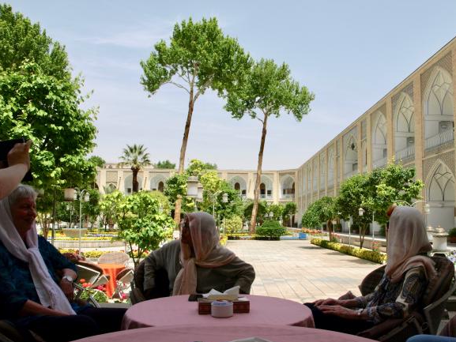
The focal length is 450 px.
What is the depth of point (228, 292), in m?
2.107
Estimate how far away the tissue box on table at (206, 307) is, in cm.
204.9
